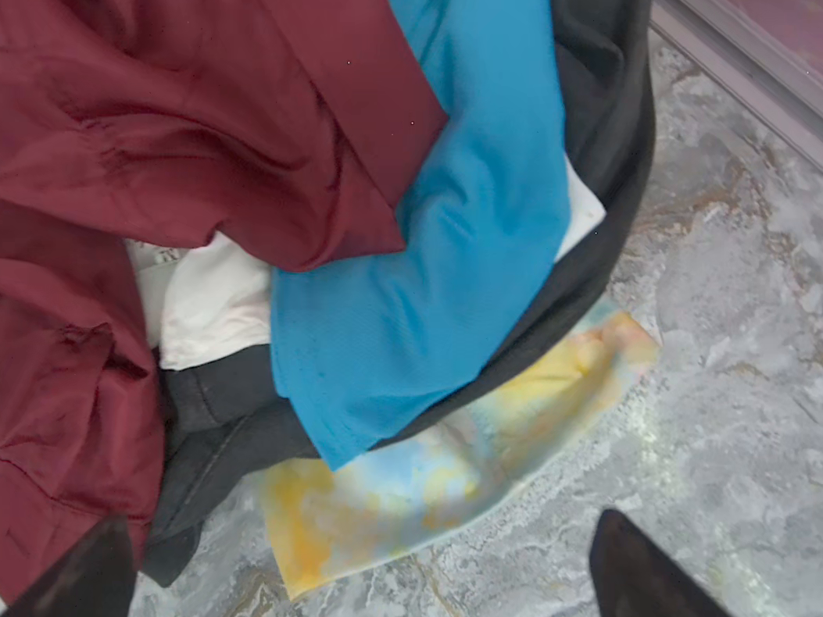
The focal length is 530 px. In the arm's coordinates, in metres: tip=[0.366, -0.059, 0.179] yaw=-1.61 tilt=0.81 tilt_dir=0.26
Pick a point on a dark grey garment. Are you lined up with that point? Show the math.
Dark grey garment: pixel (235, 430)
Going straight down, the gripper lands at: (448, 467)
Gap right in the image ≈ -0.081 m
Gap up in the image ≈ 0.015 m
Image right, in the arm's axes = (cos(yaw), sin(yaw)) = (cos(-1.61), sin(-1.61)) = (-0.039, -0.999)
Image up, in the arm's axes = (-sin(yaw), cos(yaw)) = (0.999, -0.039)
Move = gap right × image right + gap up × image up = -0.081 × (-0.039, -0.999) + 0.015 × (0.999, -0.039) = (0.018, 0.080) m
New position = tip + move = (0.366, -0.059) + (0.018, 0.080) = (0.384, 0.021) m
Length of the move = √(0.018² + 0.080²) = 0.082 m
Lined up (within 0.02 m)? 0.082 ≥ 0.02, so no
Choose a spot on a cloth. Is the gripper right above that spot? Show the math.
Cloth: pixel (63, 62)
Going straight down, the gripper lands at: (448, 467)
Gap right in the image ≈ -0.105 m
Gap up in the image ≈ 0.127 m
Image right, in the arm's axes = (cos(yaw), sin(yaw)) = (cos(-1.61), sin(-1.61)) = (-0.039, -0.999)
Image up, in the arm's axes = (-sin(yaw), cos(yaw)) = (0.999, -0.039)
Move = gap right × image right + gap up × image up = -0.105 × (-0.039, -0.999) + 0.127 × (0.999, -0.039) = (0.131, 0.100) m
New position = tip + move = (0.366, -0.059) + (0.131, 0.100) = (0.497, 0.041) m
Length of the move = √(0.131² + 0.100²) = 0.165 m
Lined up (within 0.02 m)? 0.165 ≥ 0.02, so no
